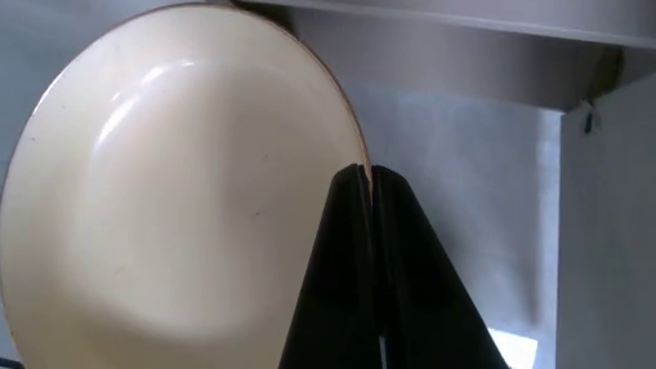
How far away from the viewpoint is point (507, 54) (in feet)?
2.157

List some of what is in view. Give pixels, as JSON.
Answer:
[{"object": "plate", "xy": [172, 204]}]

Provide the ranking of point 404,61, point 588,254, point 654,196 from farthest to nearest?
1. point 404,61
2. point 588,254
3. point 654,196

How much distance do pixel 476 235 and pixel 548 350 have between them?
232 millimetres

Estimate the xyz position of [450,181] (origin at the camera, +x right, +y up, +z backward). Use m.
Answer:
(0.224, 0.006, -0.766)

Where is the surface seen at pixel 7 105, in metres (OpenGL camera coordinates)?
(-0.494, 0.122, -0.656)

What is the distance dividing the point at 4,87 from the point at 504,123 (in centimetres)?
81.4

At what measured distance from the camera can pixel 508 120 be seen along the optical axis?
74.7cm

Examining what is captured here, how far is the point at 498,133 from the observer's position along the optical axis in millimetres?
750

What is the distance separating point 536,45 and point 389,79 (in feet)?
0.756

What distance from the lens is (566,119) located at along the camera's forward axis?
594 mm

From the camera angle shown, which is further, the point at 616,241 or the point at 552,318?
the point at 552,318

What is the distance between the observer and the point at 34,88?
0.691 m

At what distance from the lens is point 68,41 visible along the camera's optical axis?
0.677m

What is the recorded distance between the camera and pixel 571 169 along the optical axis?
0.570 m

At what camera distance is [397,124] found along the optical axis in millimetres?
788

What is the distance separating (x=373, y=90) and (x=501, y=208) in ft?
1.045

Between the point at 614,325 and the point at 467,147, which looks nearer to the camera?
the point at 614,325
